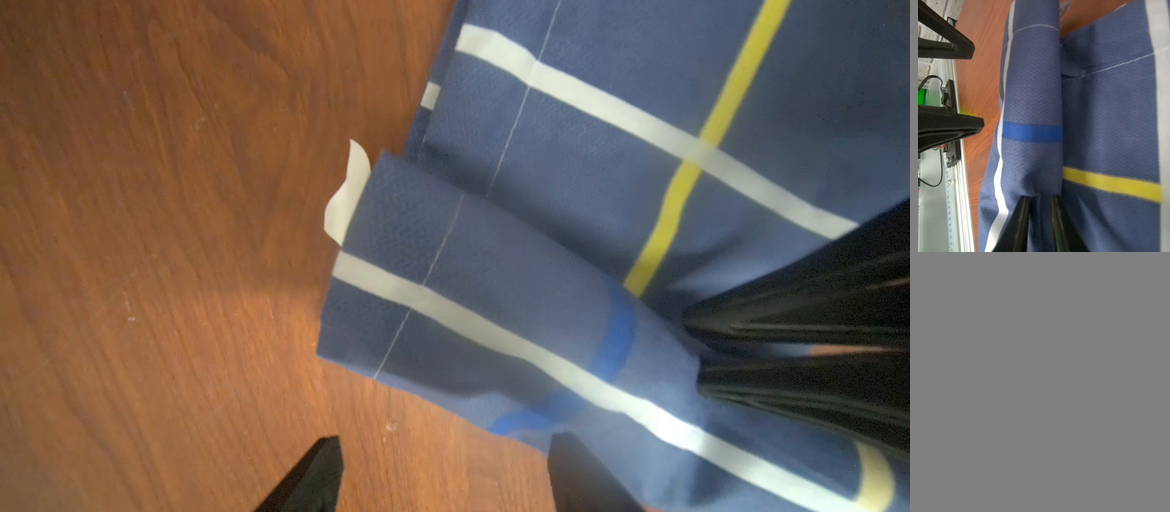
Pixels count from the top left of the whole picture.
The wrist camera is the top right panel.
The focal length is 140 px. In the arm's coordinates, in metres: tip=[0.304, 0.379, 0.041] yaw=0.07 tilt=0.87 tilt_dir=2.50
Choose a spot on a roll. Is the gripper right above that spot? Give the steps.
Roll: at (1031, 97)
Where the gripper would land: (1044, 205)
Error right in the picture ≈ 0.001 m
Error up in the picture ≈ 0.065 m
Picture right, in the arm's axes = (cos(yaw), sin(yaw)) = (cos(0.07), sin(0.07)) = (0.998, 0.070)
Picture up, in the arm's axes = (-sin(yaw), cos(yaw)) = (-0.070, 0.998)
Move = error right × picture right + error up × picture up = 0.001 × (0.998, 0.070) + 0.065 × (-0.070, 0.998) = (-0.004, 0.065) m
New position = tip + move = (0.304, 0.379) + (-0.004, 0.065) = (0.300, 0.444) m
Length of the move = √((-0.004)² + 0.065²) = 0.065 m
Lined up (within 0.02 m)? 0.065 ≥ 0.02, so no
